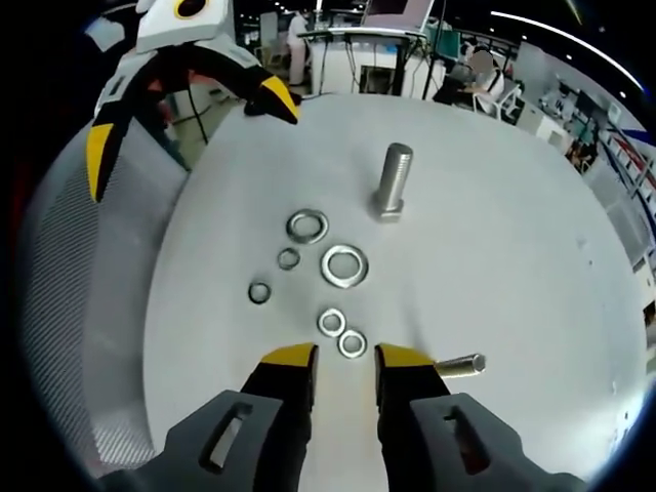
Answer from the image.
Compared with the small bolt at (459, 363), the large upright bolt at (394, 180) is farther from the lens by eight centimetres.
The distance between the lens and point (425, 101) is forty centimetres.
Point (380, 335) sits thirteen centimetres from the camera.
A string stretched from the small bolt at (459, 363) to point (425, 101) would measure fifty-five centimetres.
Point (312, 205) has a depth from the camera of nineteen centimetres.
